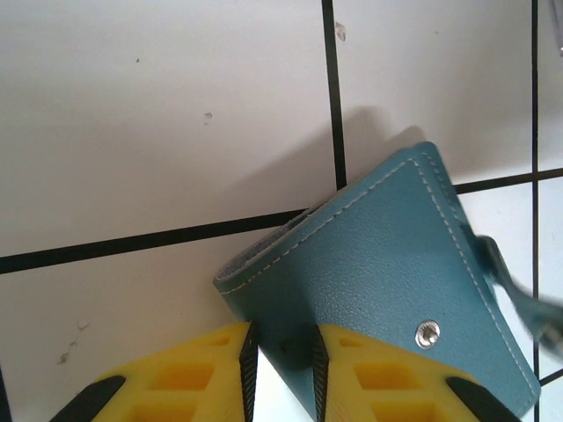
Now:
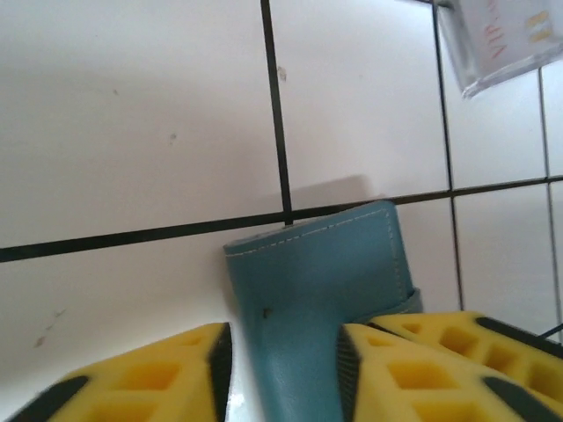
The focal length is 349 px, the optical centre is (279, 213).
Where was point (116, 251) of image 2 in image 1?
[144, 256]
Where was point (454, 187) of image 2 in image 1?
[538, 170]
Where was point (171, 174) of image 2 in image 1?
[207, 163]
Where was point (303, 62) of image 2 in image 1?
[367, 17]
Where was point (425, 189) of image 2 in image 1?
[504, 173]
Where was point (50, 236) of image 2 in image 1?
[68, 241]
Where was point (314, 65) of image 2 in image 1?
[379, 20]
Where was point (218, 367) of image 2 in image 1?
on the gripper
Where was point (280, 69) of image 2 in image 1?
[338, 26]
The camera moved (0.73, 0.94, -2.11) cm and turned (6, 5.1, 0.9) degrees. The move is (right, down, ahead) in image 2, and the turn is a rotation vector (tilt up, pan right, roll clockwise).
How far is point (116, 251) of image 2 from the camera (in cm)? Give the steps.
In image 1: (144, 256)
Lens distortion: small
With the camera's turn undone = (144, 256) rotated by (-6, -5.1, -0.9) degrees = (105, 299)
Shift in y = 299 - 251 = 48 px
Pixels from centre = 299 - 213 = 86 px
Depth = (focal length · move down - pixels from centre · move ahead) / shift = (349 · 0.94 - 86 · (-2.11)) / 48 = (328.06 - (-181.46)) / 48 = 509.52 / 48 = 10.6 cm
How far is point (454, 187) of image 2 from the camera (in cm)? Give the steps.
In image 1: (538, 170)
Lens distortion: small
With the camera's turn undone = (538, 170) rotated by (-6, -5.1, -0.9) degrees = (491, 205)
Shift in x = 491 - 454 = 37 px
Pixels from centre = 491 - 279 = 212 px
Depth = (focal length · move right - pixels from centre · move ahead) / shift = (349 · 0.73 - 212 · (-2.11)) / 37 = (254.77 - (-447.32)) / 37 = 702.09 / 37 = 19.0 cm
